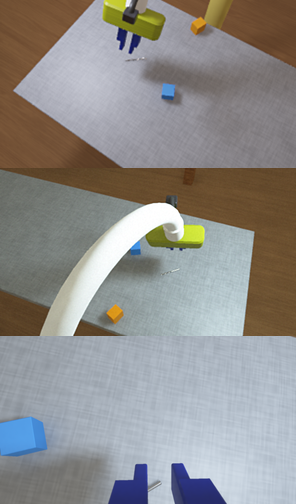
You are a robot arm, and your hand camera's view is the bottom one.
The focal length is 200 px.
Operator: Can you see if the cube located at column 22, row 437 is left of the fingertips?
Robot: Yes.
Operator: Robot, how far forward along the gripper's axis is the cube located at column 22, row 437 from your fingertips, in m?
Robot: 0.068 metres or so.
